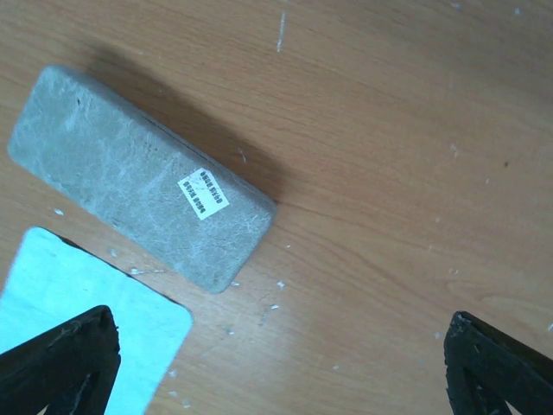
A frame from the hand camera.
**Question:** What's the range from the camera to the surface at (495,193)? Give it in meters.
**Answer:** 0.215 m.

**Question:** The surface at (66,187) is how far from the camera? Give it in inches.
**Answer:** 7.9 in.

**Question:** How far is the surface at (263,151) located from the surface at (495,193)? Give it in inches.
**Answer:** 6.0 in.

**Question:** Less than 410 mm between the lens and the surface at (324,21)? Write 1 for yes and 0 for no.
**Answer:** 1

